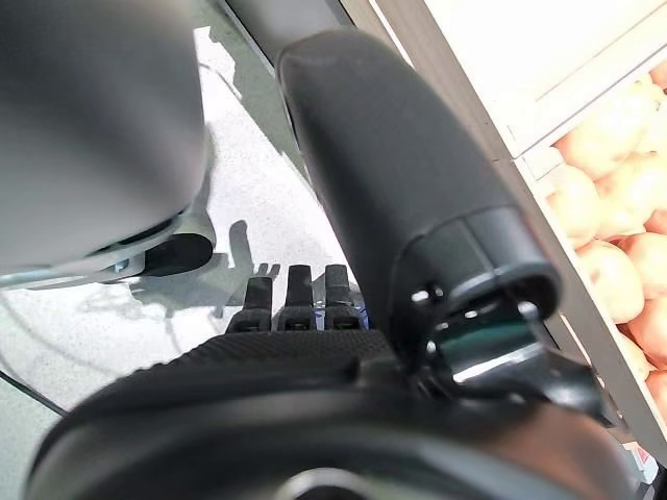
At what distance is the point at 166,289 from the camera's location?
1.490 ft

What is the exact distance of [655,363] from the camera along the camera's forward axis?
10.78 inches

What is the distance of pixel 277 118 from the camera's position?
0.51m

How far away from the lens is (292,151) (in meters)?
0.52

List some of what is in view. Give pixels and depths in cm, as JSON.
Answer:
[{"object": "potato crate", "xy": [625, 241], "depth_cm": 25.6}]
